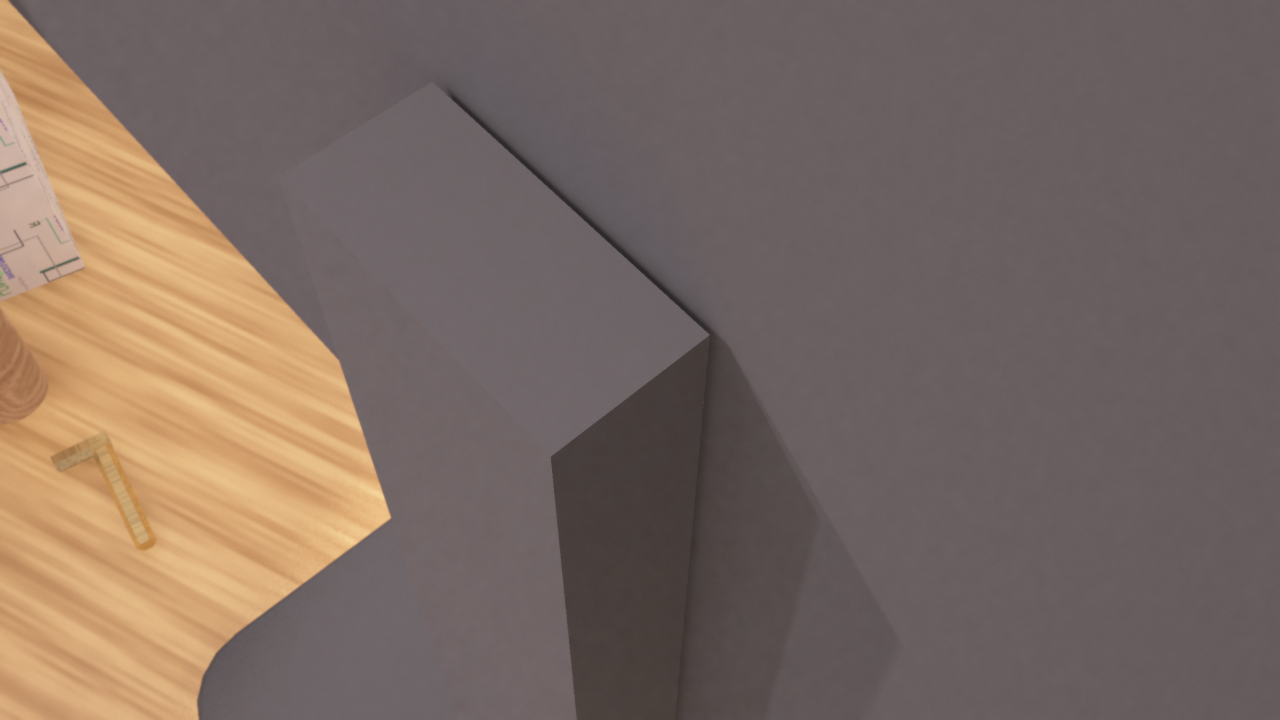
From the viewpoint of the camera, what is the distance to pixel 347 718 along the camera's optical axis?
417 mm

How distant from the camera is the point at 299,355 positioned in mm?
497

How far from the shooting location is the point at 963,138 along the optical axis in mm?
113

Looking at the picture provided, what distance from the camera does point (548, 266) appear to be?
0.570 ft

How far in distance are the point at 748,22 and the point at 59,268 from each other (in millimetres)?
442

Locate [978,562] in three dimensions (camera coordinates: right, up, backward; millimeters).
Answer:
(37, -22, -153)

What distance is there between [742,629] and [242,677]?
0.244 metres

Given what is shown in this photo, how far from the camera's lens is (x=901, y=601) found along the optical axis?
174mm

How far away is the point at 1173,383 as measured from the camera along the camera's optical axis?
110mm

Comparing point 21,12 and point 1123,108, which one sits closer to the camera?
point 1123,108

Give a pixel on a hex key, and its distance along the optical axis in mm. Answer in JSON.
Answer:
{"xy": [113, 482], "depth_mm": 463}

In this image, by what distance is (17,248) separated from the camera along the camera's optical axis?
0.492 metres

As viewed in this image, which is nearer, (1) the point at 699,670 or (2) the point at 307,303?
(1) the point at 699,670

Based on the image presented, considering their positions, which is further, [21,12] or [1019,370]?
[21,12]

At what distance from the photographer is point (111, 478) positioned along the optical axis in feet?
1.522

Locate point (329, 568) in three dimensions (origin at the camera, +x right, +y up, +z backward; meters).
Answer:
(-0.098, -0.066, -0.443)

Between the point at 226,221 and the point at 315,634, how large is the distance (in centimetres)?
14.0

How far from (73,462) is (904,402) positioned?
1.286 ft
